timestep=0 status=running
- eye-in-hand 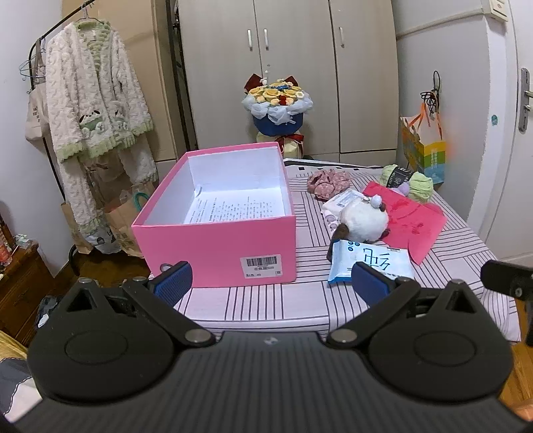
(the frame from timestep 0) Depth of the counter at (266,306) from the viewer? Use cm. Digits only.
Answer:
30
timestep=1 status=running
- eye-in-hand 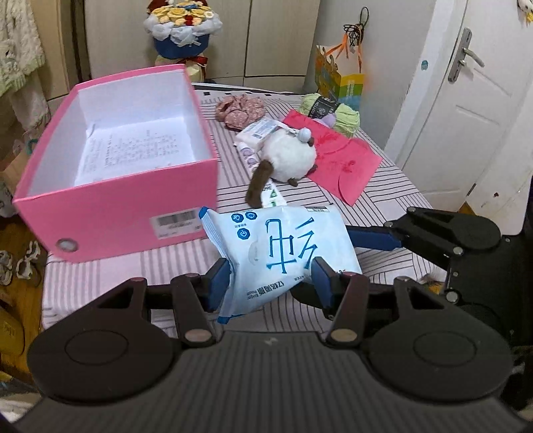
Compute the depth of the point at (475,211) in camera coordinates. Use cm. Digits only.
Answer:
125
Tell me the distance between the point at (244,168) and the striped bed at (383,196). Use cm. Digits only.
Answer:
23
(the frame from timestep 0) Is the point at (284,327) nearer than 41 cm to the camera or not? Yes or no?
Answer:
yes
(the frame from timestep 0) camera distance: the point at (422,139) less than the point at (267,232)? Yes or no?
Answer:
no
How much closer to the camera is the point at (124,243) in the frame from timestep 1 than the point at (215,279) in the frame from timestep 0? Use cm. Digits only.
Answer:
9
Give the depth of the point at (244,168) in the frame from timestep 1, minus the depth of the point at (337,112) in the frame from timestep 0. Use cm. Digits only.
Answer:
-77
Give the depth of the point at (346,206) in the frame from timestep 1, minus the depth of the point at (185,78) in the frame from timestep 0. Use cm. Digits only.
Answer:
-72
